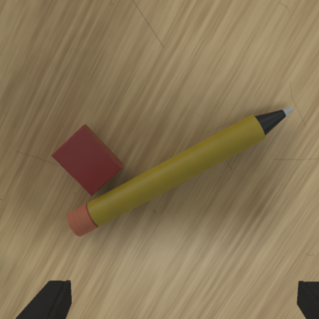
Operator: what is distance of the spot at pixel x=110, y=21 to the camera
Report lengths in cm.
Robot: 18.0 centimetres.
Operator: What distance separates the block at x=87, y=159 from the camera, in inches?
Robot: 7.1 inches.
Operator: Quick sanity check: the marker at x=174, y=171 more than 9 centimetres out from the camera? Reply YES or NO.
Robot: YES.
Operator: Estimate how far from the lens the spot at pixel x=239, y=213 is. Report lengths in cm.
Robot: 20.1 centimetres.
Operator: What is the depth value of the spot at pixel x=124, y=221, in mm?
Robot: 199 millimetres.
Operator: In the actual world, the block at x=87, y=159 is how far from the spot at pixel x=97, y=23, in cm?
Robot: 6.5 centimetres.
